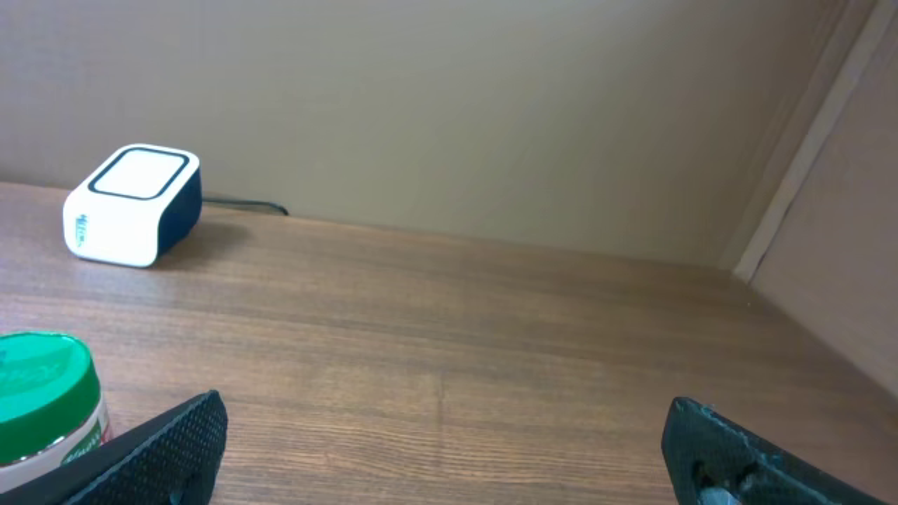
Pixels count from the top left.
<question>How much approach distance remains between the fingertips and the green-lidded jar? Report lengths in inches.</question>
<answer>3.1 inches</answer>
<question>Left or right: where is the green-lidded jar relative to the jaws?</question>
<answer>left</answer>
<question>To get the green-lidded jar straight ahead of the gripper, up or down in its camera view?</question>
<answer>down</answer>
